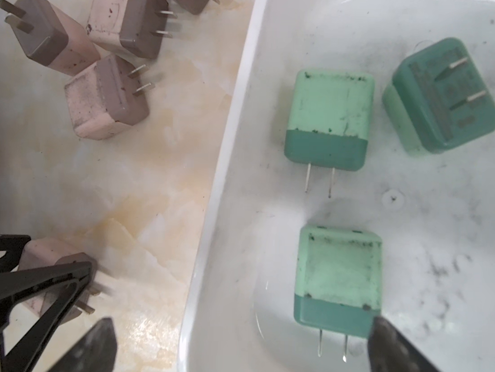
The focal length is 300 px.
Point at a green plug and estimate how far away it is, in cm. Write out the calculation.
Location: (438, 104)
Edges: (414, 54), (459, 145)
Size in the image = sqrt((459 - 414)^2 + (145 - 54)^2) = 102 px
Real size: about 4.1 cm
Depth = focal length * real size / size in the image = 300 * 4.1 / 102 = 12.1 cm
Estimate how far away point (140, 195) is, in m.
0.22
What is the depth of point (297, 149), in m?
0.16
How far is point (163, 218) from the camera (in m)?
0.21
